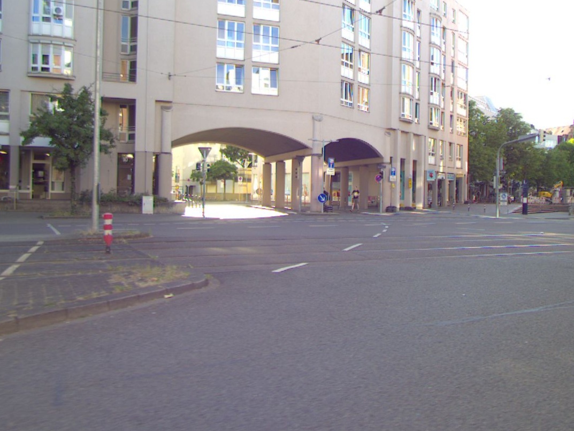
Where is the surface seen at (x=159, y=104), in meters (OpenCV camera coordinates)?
(-7.75, -6.53, 32.00)

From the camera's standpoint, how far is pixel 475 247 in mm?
12999

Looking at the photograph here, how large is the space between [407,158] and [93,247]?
3746 centimetres

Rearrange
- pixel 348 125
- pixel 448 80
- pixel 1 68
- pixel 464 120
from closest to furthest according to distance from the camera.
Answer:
pixel 1 68 → pixel 348 125 → pixel 448 80 → pixel 464 120

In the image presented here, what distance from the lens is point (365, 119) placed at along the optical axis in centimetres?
4062

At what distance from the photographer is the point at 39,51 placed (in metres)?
29.7

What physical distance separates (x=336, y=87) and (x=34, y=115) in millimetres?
20071

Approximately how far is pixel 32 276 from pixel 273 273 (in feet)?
11.4

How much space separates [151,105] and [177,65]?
117 inches

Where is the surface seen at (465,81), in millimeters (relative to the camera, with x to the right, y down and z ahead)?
(19441, -13953, 56089)

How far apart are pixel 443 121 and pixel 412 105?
7245mm

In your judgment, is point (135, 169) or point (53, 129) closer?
point (53, 129)

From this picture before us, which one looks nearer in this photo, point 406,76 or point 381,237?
point 381,237

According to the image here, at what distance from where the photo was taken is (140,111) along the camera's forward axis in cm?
3152

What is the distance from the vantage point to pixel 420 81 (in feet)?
155

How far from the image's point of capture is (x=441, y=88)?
51.2 meters

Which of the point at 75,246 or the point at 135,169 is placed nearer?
the point at 75,246

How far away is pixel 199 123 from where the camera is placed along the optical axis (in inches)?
1303

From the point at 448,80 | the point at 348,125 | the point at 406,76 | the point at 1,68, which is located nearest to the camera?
the point at 1,68

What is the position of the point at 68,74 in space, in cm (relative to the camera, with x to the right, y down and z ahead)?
(-1243, -771, 2989)

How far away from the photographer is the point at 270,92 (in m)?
34.3

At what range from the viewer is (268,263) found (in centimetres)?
939

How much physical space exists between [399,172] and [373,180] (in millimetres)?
2904
